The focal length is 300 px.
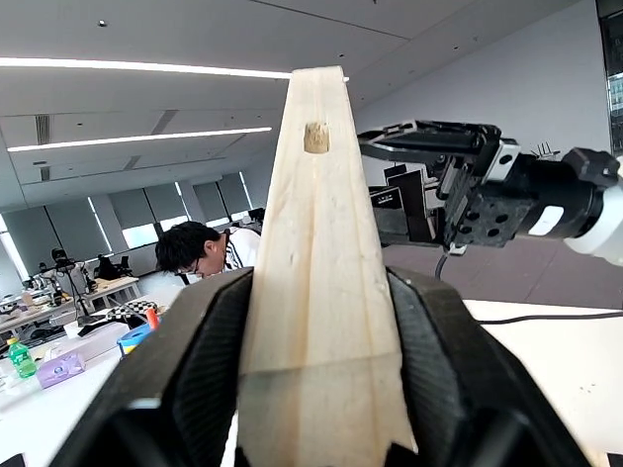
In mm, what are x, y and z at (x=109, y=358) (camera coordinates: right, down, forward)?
(-730, 453, 1065)

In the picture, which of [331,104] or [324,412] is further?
[331,104]

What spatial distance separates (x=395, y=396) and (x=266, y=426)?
0.029 m

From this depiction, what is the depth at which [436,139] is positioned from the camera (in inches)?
6.41

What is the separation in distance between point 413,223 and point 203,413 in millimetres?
184

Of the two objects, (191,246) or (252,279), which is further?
(191,246)

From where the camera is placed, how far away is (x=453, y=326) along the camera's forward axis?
0.060 meters

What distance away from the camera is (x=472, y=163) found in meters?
0.170

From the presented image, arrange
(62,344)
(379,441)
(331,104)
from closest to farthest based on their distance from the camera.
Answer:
(379,441)
(331,104)
(62,344)

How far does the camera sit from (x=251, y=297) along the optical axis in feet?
0.274

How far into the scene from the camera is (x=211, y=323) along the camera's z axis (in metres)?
0.064

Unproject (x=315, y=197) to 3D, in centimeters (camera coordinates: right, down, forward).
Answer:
(0.2, -1.3, 11.0)

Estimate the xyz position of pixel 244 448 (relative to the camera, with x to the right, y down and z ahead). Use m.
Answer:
(-0.014, 0.045, 0.060)

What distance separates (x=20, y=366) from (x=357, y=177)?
1517 mm

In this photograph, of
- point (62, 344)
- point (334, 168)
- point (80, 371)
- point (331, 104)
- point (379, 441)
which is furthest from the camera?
point (62, 344)

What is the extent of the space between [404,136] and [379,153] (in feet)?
0.051

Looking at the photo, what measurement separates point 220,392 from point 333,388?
0.026 m

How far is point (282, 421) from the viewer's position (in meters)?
0.063

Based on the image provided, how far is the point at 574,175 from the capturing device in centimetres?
17.4

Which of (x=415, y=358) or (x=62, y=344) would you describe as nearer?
(x=415, y=358)

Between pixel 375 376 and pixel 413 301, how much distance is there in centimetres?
2.0

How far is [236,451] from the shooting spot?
60mm

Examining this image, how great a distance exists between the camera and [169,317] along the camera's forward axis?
0.064m
